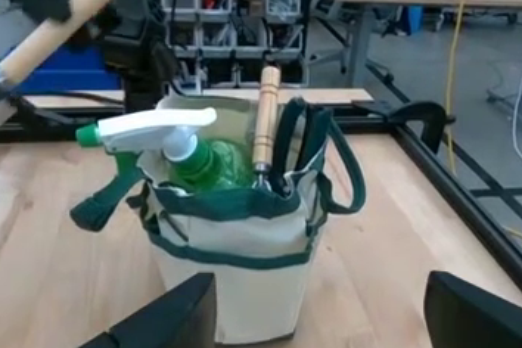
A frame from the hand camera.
(1) Suppose the picture is spun 180°: on which side of the green nozzle does the green spray bottle at (208, 161) land, right or left?
Solution: left
(2) Of the green nozzle or the green spray bottle at (208, 161), which would a right-moving sweep hit last?
Solution: the green spray bottle
